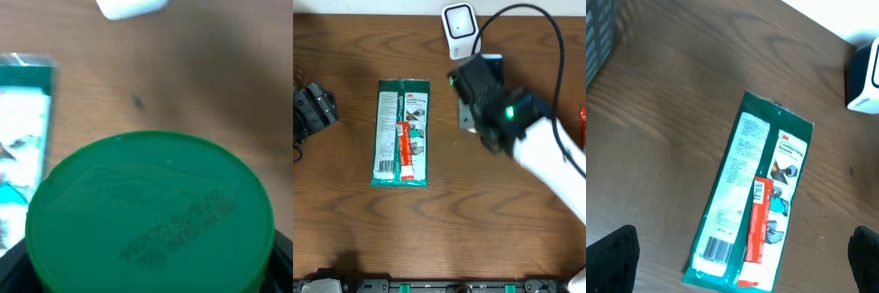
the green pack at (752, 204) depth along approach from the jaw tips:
24.5 cm.
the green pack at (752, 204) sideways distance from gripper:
Right: 1.6 cm.
